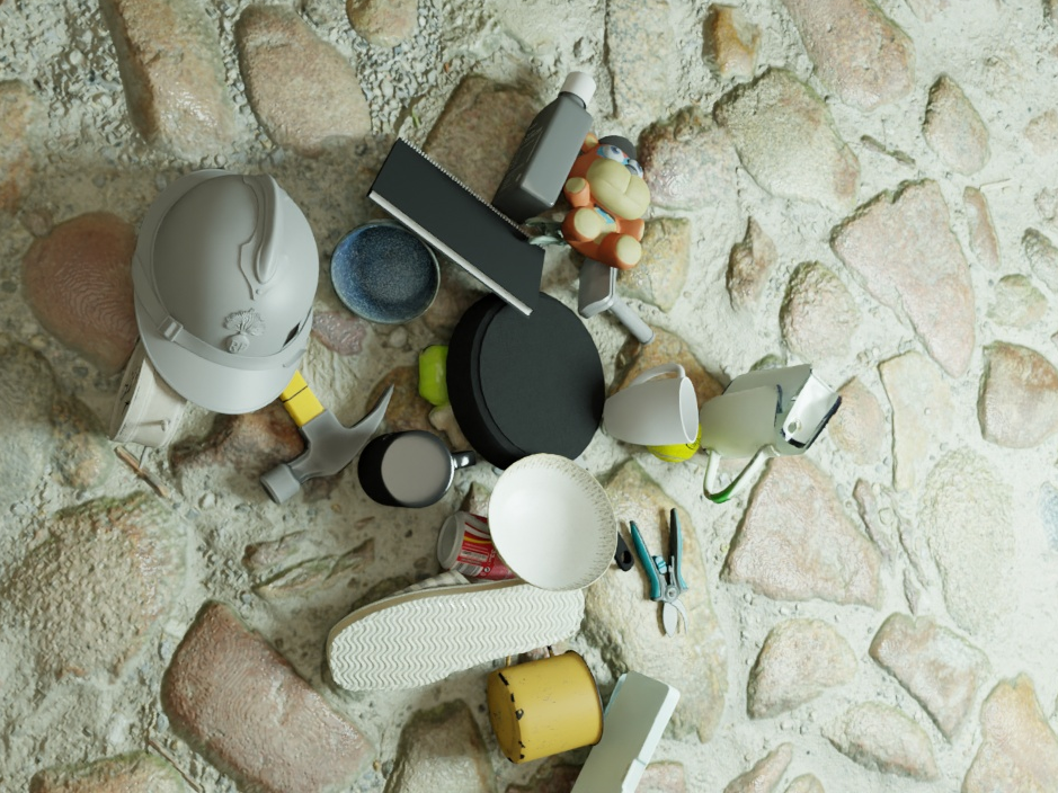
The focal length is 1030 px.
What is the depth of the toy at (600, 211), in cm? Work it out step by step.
Edge pixels: (610, 136), (610, 268)
True size ~ 14.8 cm
Apparent size = 268 - 136 = 132 px
Depth = focal length * true size / apparent size = 1030 * 14.8 / 132 = 115.5 cm
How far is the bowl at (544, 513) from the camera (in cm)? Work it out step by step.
Edge pixels: (551, 454), (551, 591)
True size ~ 14.0 cm
Apparent size = 591 - 454 = 137 px
Depth = focal length * true size / apparent size = 1030 * 14.0 / 137 = 105.3 cm
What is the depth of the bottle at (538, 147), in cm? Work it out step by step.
Edge pixels: (588, 73), (514, 221)
True size ~ 18.4 cm
Apparent size = sqrt((588 - 514)**2 + (221 - 73)**2) = 165 px
Depth = focal length * true size / apparent size = 1030 * 18.4 / 165 = 114.9 cm
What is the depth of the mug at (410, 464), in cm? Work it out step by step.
Edge pixels: (357, 460), (477, 460)
True size ~ 12.4 cm
Apparent size = 477 - 357 = 120 px
Depth = focal length * true size / apparent size = 1030 * 12.4 / 120 = 106.4 cm
